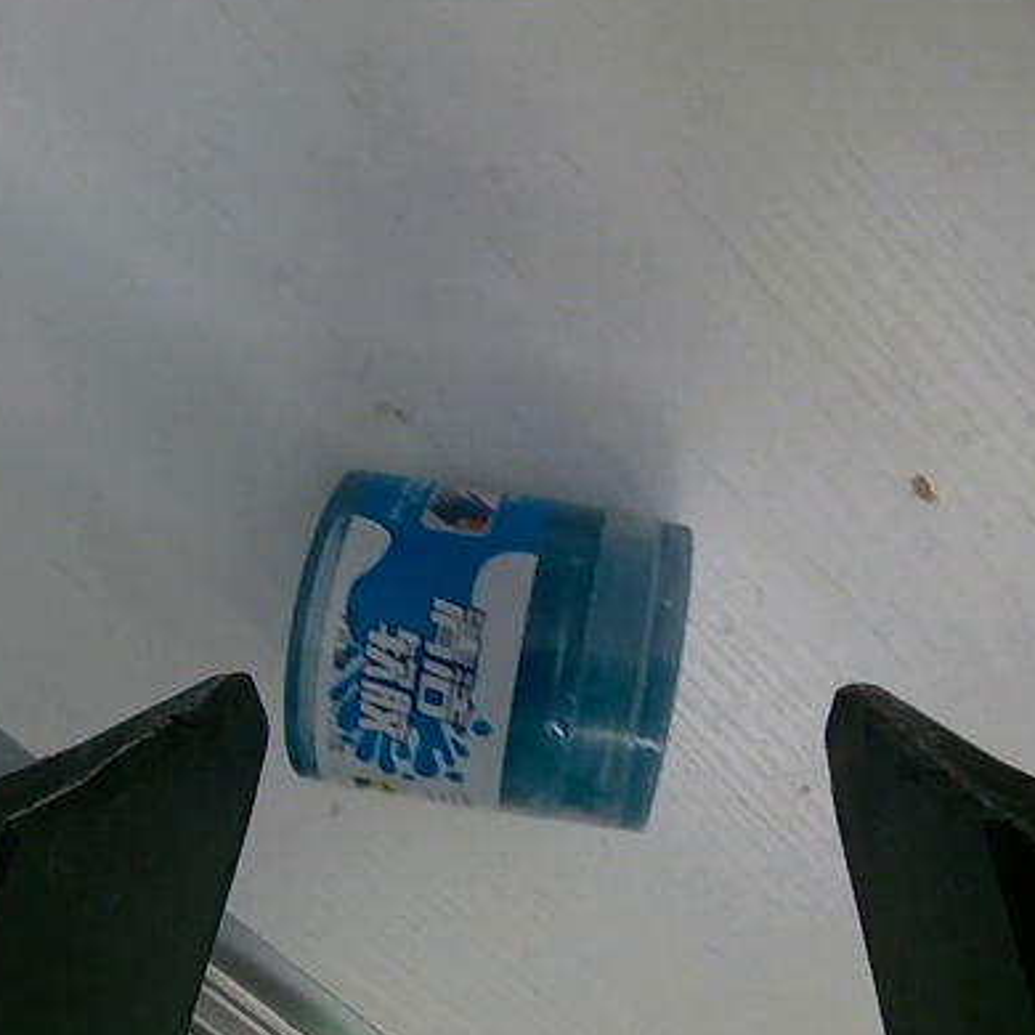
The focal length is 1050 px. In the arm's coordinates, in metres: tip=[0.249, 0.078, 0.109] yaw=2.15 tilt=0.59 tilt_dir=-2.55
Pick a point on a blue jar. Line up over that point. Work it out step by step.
Blue jar: at (486, 640)
Spot straight below the gripper: (551, 618)
Gap right in the picture ≈ -0.012 m
Gap up in the picture ≈ -0.003 m
Picture right, in the arm's axes = (cos(yaw), sin(yaw)) = (cos(2.15), sin(2.15)) = (-0.547, 0.837)
Picture up, in the arm's axes = (-sin(yaw), cos(yaw)) = (-0.837, -0.547)
Move = gap right * picture right + gap up * picture up = -0.012 * (-0.547, 0.837) + (-0.003) * (-0.837, -0.547) = (0.009, -0.008) m
Target = tip + move = (0.249, 0.078) + (0.009, -0.008) = (0.258, 0.070) m
Length of the move = sqrt(0.009^2 + (-0.008)^2) = 0.012 m
Lined up before moving (within 0.02 m)? 0.012 < 0.02, so yes
